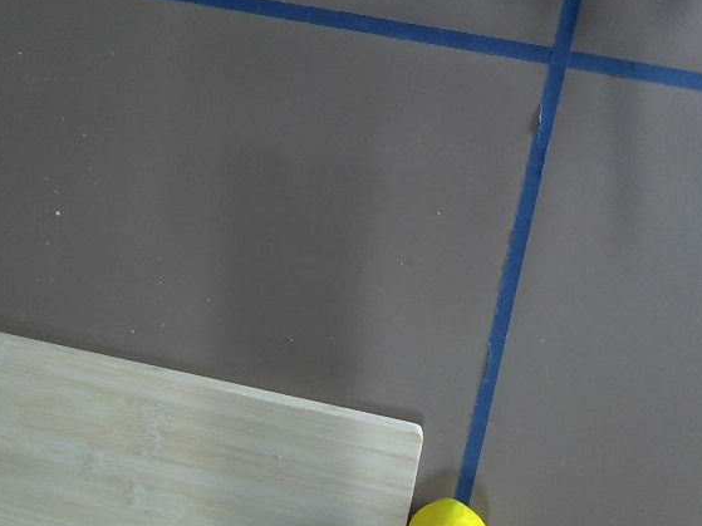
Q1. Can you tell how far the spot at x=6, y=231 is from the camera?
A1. 39.1 centimeters

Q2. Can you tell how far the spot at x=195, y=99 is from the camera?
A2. 36.8 centimeters

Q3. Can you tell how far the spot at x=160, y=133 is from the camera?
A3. 37.3 centimeters

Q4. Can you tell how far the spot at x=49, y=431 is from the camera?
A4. 38.3 centimeters

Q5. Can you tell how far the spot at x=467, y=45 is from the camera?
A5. 34.6 centimeters

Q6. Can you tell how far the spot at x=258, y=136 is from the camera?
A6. 36.6 centimeters

